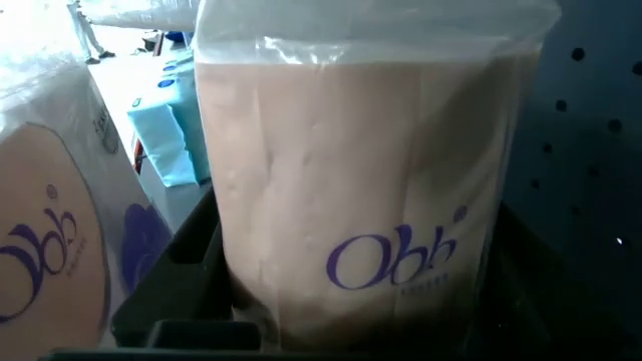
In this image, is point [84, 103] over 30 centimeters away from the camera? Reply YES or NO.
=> NO
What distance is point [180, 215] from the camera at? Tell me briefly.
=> 36.2 centimeters, roughly.
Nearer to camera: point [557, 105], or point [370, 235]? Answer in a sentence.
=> I'd say point [370, 235].
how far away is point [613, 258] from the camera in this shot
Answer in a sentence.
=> I'd say 17.2 centimeters.
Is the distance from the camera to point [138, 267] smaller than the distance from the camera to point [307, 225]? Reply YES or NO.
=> NO
